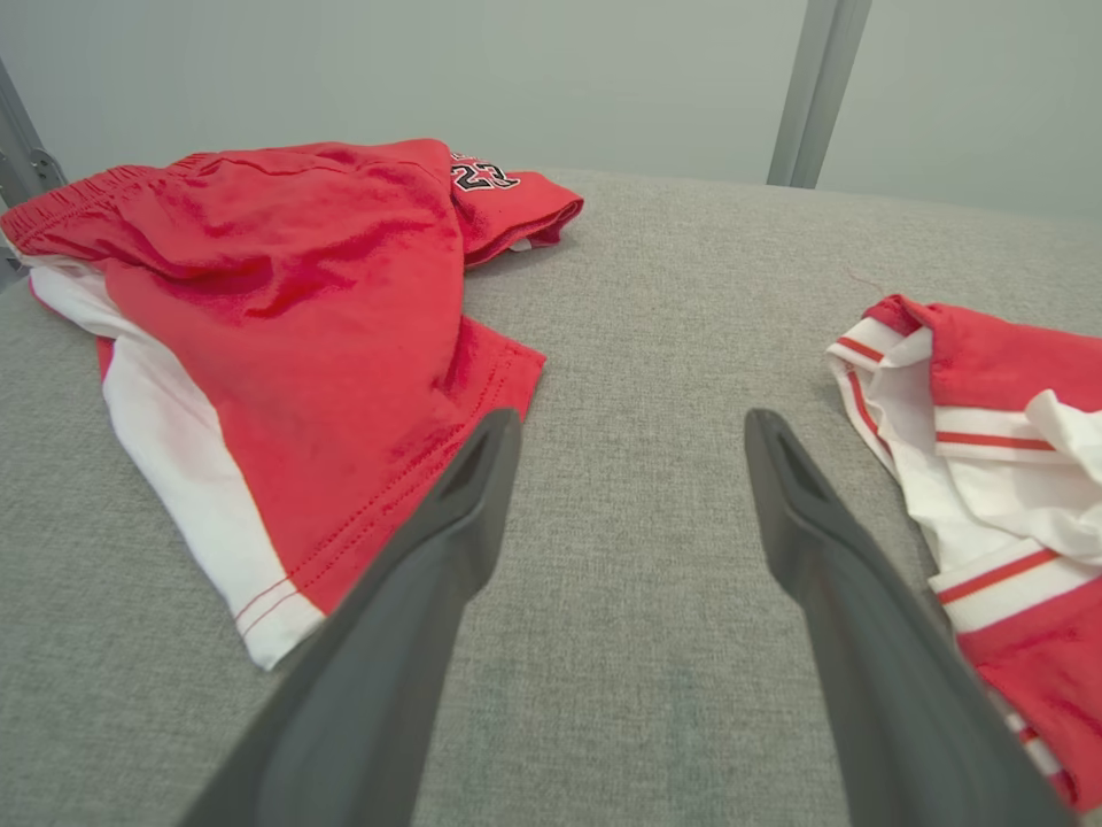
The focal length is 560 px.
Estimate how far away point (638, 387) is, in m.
0.225
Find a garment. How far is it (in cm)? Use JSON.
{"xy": [255, 268], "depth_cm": 24.4}
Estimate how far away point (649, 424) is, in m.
0.211
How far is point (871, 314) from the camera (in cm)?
20.8
